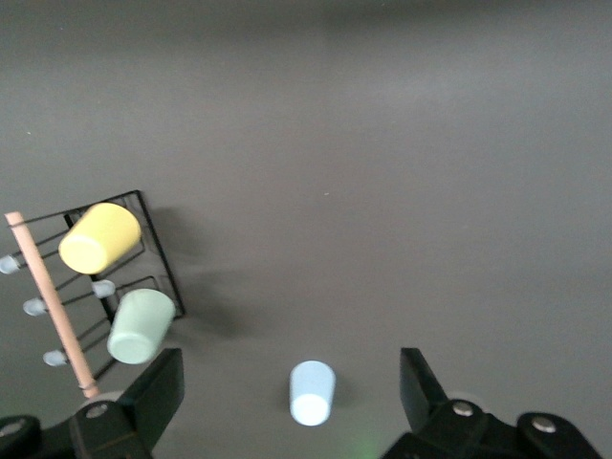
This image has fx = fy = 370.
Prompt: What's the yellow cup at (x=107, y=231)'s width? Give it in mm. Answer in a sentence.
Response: To grasp the yellow cup at (x=107, y=231), the gripper must open about 70 millimeters.

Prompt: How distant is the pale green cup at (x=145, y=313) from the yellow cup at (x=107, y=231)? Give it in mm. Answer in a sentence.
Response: In the real scene, the yellow cup at (x=107, y=231) and the pale green cup at (x=145, y=313) are separated by 119 millimeters, point to point.

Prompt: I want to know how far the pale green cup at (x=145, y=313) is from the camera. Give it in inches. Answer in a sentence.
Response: The z-distance from the camera to the pale green cup at (x=145, y=313) is 19.6 inches.

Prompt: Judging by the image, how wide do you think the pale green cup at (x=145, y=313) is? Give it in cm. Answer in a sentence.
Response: The pale green cup at (x=145, y=313) measures 7.2 centimeters across.

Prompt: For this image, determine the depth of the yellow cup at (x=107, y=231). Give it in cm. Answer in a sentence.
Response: The yellow cup at (x=107, y=231) is at a depth of 46.8 centimeters.

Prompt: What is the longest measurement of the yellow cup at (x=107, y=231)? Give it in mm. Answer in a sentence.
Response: The true length of the yellow cup at (x=107, y=231), not its pixel size, is 98 millimeters.

